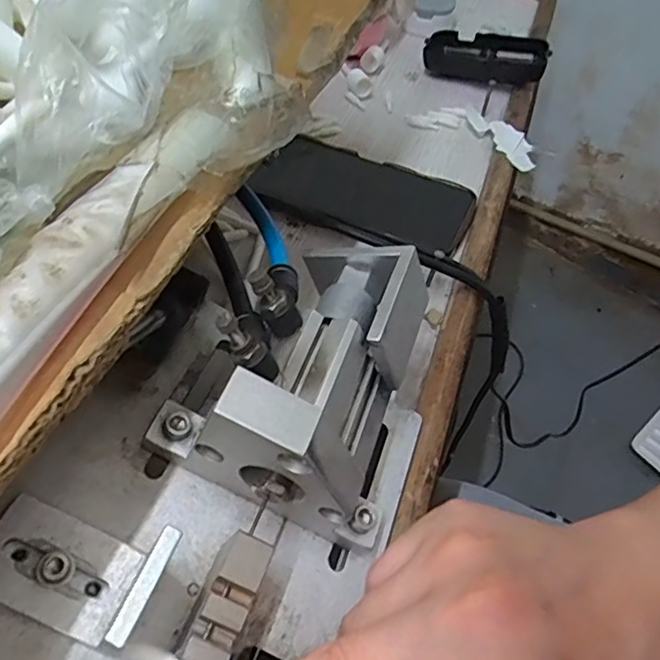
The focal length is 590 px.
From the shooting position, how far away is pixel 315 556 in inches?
10.19

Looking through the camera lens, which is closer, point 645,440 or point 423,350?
point 423,350

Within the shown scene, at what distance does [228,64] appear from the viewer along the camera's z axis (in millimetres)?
260

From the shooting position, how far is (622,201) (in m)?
1.383

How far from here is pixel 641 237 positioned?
1.398 meters

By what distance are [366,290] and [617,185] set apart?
4.235 feet

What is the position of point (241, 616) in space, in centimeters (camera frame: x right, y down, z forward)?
(-3.1, 10.1, 20.6)

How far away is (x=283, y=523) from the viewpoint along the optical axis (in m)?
0.260

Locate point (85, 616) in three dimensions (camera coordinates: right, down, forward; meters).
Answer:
(-0.089, 0.104, 0.212)

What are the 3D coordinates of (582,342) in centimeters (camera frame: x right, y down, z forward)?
(59.3, 2.9, 137.6)

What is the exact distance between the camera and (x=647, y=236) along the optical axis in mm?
1390

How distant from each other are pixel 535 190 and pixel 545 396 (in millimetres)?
555

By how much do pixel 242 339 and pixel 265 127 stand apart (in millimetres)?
94

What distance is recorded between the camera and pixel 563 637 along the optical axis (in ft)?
0.525

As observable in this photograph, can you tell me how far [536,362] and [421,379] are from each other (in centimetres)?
103.0

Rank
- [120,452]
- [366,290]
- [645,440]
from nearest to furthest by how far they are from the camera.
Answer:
[120,452]
[366,290]
[645,440]

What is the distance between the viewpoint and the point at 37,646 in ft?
0.683

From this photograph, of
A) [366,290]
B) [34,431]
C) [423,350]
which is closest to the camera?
[34,431]

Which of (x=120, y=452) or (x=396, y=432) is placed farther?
(x=396, y=432)

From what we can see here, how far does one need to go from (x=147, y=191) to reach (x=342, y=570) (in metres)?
0.180

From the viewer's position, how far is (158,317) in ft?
0.819

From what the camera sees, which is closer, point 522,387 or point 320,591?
point 320,591

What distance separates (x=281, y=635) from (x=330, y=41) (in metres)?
0.280
